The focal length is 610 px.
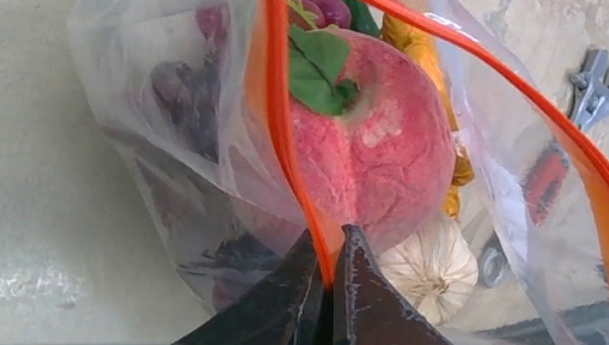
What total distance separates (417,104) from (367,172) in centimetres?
2.3

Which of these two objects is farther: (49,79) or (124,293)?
(124,293)

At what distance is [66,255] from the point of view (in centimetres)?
29.3

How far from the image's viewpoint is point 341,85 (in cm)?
16.8

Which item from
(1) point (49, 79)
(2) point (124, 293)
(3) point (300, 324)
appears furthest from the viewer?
(2) point (124, 293)

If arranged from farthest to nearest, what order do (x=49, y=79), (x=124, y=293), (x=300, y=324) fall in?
(x=124, y=293) > (x=49, y=79) > (x=300, y=324)

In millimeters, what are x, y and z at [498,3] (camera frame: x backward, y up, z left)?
(-446, 130, -149)

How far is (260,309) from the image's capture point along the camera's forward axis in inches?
3.63

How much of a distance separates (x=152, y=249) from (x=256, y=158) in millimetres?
180

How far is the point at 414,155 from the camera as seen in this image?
16.5 centimetres

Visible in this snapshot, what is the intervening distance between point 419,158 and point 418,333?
0.089m

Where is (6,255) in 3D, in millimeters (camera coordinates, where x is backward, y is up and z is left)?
(-279, -35, 128)

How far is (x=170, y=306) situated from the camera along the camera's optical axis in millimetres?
329

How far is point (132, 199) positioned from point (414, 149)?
0.182m

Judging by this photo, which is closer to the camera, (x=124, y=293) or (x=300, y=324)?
(x=300, y=324)

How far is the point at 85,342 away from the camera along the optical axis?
306mm

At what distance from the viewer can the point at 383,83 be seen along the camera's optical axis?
0.166 meters

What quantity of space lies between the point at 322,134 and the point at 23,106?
167mm

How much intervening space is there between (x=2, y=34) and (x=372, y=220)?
0.187 m

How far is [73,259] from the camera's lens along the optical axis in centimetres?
29.6

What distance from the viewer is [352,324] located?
0.085m

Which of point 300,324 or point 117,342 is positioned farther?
point 117,342

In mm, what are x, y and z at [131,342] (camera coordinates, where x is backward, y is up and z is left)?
(-319, -84, 85)
